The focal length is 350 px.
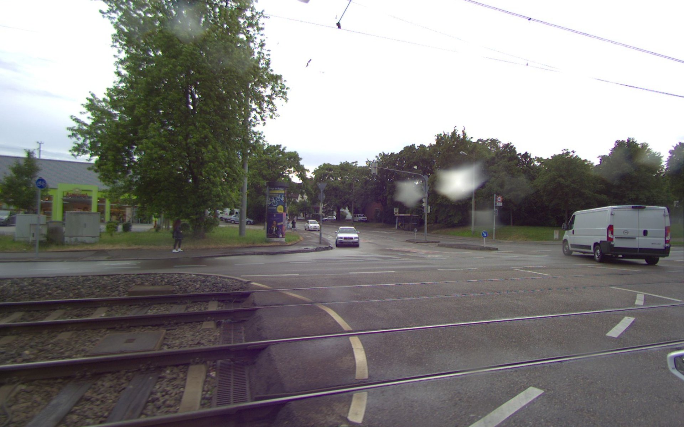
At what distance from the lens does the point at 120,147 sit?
16447 millimetres

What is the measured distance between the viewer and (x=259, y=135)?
20.9 meters

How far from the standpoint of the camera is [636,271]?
36.0ft

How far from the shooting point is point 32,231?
642 inches

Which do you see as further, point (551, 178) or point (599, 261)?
point (551, 178)

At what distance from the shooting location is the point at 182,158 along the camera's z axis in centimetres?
1669

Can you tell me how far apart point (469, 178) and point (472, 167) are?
6774 mm

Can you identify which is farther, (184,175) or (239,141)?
(239,141)

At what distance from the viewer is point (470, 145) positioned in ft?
193

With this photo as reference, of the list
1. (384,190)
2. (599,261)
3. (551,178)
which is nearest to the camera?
(599,261)

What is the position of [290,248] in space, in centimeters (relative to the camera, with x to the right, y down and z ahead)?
(-313, 180, 2016)

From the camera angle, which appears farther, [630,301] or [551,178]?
[551,178]

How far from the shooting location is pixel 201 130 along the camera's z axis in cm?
1582

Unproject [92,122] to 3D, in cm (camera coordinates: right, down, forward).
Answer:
(-1098, -389, 1525)

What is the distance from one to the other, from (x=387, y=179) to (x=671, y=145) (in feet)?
128

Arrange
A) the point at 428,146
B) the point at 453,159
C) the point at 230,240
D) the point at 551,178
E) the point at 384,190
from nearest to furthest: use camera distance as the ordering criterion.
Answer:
1. the point at 230,240
2. the point at 551,178
3. the point at 453,159
4. the point at 428,146
5. the point at 384,190

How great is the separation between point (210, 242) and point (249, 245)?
81.2 inches

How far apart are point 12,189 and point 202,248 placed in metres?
13.4

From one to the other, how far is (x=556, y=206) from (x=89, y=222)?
46.3 meters

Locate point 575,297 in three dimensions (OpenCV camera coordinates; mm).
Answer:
(4614, 1559, 6994)

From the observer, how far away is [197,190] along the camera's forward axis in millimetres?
18421

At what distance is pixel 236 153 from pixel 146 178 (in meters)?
4.86

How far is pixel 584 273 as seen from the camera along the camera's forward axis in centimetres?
1026
